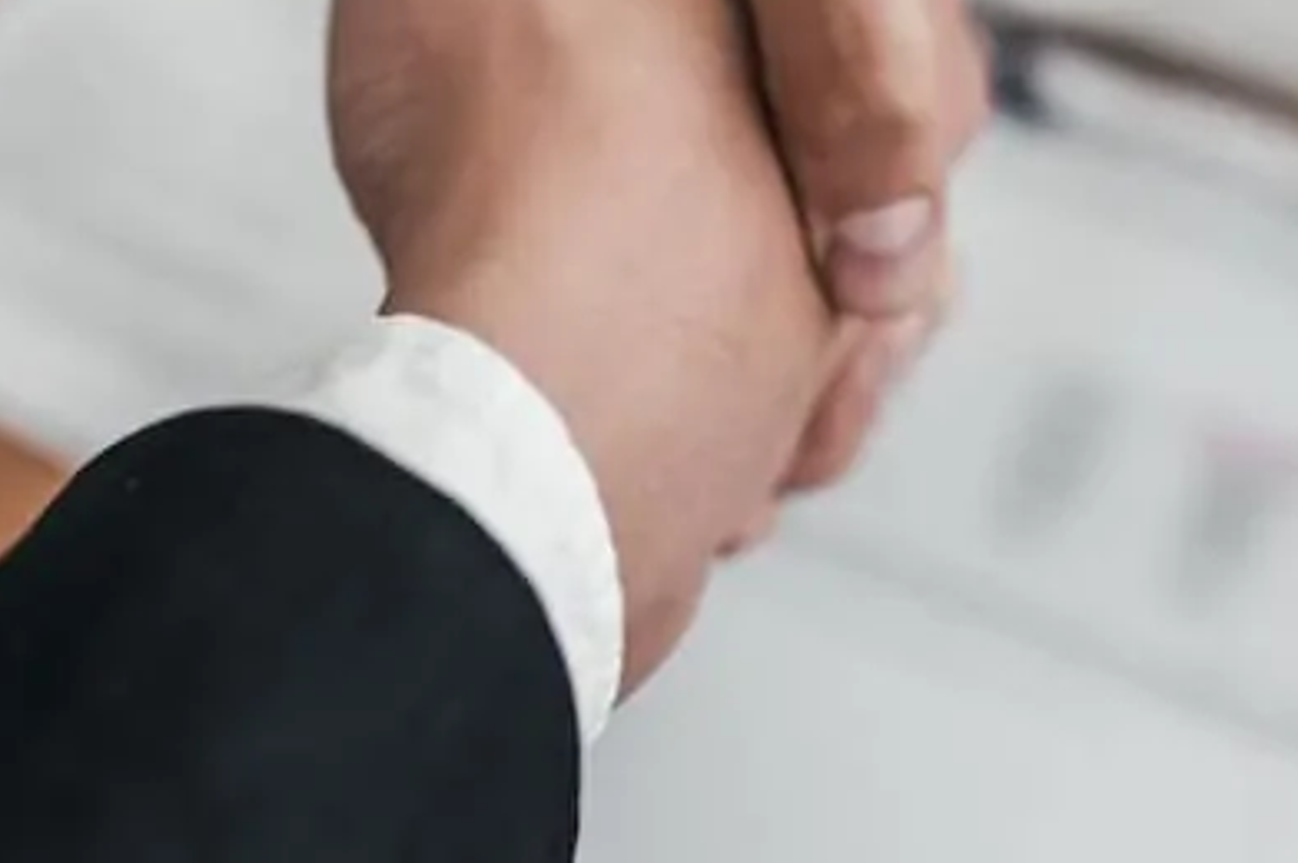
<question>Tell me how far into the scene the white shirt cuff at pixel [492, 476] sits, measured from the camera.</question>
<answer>29.0 in</answer>
